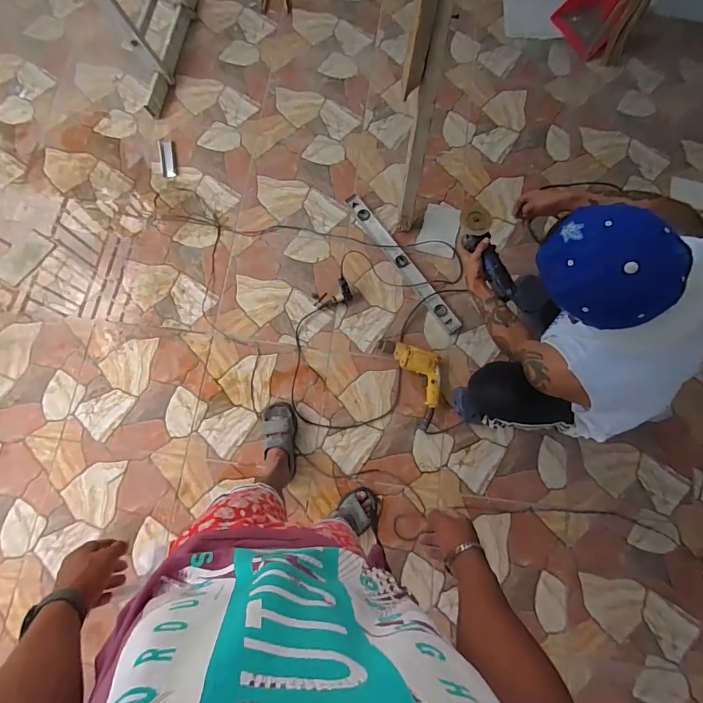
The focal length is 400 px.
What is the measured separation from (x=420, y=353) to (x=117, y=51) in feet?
4.96

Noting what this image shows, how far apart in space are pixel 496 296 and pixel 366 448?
0.60 meters

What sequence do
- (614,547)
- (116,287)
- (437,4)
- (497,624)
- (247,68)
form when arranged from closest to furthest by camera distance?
(497,624) → (437,4) → (614,547) → (116,287) → (247,68)

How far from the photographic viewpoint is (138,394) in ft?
4.23

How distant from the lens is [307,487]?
49.06 inches

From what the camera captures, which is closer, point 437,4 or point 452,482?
point 437,4

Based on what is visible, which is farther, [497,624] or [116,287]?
[116,287]

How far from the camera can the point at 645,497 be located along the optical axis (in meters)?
1.24

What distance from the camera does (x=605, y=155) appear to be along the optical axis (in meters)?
1.43

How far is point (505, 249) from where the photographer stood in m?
1.45

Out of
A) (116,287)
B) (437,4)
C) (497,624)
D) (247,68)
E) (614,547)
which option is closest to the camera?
(497,624)

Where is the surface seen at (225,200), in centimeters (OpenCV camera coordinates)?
(-43.9, -52.6, 141.1)

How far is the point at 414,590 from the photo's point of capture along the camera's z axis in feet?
3.94

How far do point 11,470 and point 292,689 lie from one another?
141.5cm

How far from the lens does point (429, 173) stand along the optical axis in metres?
1.43

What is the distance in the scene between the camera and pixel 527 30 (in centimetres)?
150.9

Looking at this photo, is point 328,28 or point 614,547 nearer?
point 614,547

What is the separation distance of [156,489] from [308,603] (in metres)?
1.10

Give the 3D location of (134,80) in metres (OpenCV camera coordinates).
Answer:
(-0.782, -0.976, 1.458)

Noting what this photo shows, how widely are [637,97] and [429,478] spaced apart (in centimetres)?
149.1

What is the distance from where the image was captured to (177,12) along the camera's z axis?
1.42 meters

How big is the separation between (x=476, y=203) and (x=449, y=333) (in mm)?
475

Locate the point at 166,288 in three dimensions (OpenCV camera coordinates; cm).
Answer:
(-62.1, -21.2, 135.7)
